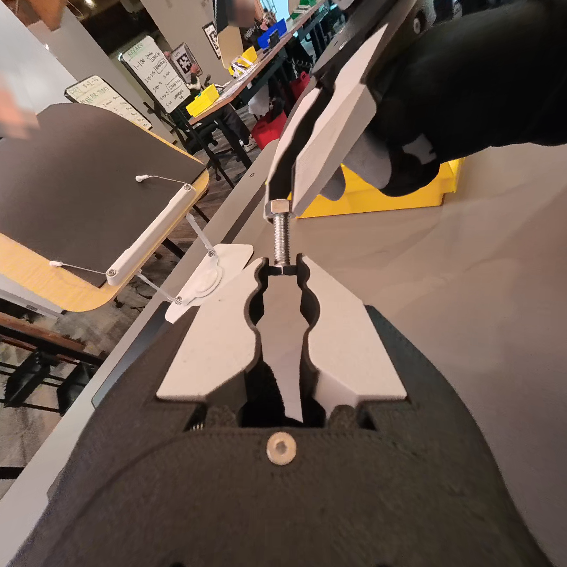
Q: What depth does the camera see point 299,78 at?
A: It's about 9.5 feet away.
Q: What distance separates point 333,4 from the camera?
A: I'd say 9.8 feet.
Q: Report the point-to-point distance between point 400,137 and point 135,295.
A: They're about 9.1 feet apart.
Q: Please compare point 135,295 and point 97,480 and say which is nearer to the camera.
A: Looks like point 97,480.
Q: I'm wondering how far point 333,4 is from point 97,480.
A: Just about 15.2 feet.
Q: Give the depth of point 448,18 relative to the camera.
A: Close to 4.4 feet.
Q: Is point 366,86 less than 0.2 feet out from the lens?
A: nope
